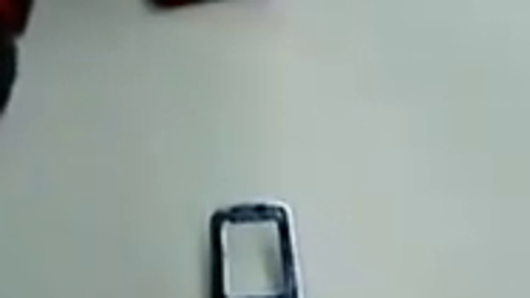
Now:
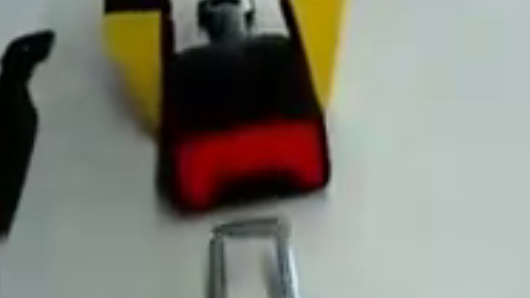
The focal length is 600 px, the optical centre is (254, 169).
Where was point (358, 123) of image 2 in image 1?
out of view
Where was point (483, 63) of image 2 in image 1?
out of view
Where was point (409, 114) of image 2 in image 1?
out of view
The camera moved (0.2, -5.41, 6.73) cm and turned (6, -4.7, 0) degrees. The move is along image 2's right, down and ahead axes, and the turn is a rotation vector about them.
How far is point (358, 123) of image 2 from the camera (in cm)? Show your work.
In image 1: out of view, so can't triangulate
Estimated depth ≈ 21.2 cm
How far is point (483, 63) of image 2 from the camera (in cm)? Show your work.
In image 1: out of view, so can't triangulate
Estimated depth ≈ 23.2 cm
